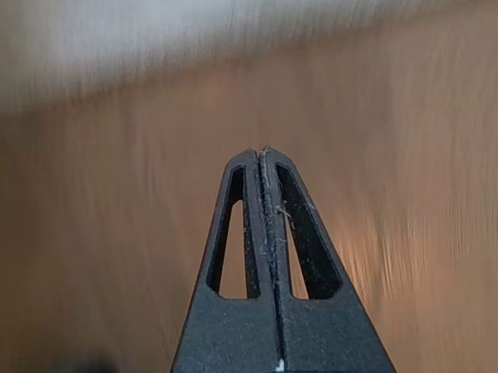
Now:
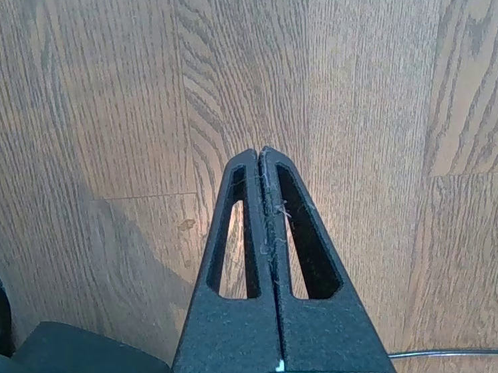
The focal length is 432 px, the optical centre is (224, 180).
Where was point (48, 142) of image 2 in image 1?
[153, 246]
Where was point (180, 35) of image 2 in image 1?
[265, 141]
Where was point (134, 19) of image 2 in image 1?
[221, 132]
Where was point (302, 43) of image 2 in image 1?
[388, 136]
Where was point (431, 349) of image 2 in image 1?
out of view
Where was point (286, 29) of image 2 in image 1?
[369, 124]
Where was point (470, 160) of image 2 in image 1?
out of view
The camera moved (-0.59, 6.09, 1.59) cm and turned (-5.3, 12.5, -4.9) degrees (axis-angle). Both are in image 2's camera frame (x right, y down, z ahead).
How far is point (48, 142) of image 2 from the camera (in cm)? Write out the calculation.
In image 1: (153, 246)
Lens distortion: small
Without the rotation = (153, 246) rotated by (5.3, -12.5, 4.9) degrees = (48, 198)
Shift in y = 198 - 142 = 56 px
Pixels from centre = 198 - 180 = 18 px
Depth = (focal length * move down - pixels from centre * move ahead) / shift = (432 * 6.09 - 18 * 1.59) / 56 = (2630.88 - 28.62) / 56 = 2602.26 / 56 = 46.5 cm
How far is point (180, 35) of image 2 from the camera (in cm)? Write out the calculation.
In image 1: (265, 141)
Lens distortion: small
Without the rotation = (265, 141) rotated by (5.3, -12.5, 4.9) degrees = (175, 100)
Shift in y = 100 - 35 = 65 px
Pixels from centre = 100 - 180 = -80 px
Depth = (focal length * move down - pixels from centre * move ahead) / shift = (432 * 6.09 - (-80) * 1.59) / 65 = (2630.88 - (-127.2)) / 65 = 2758.08 / 65 = 42.4 cm
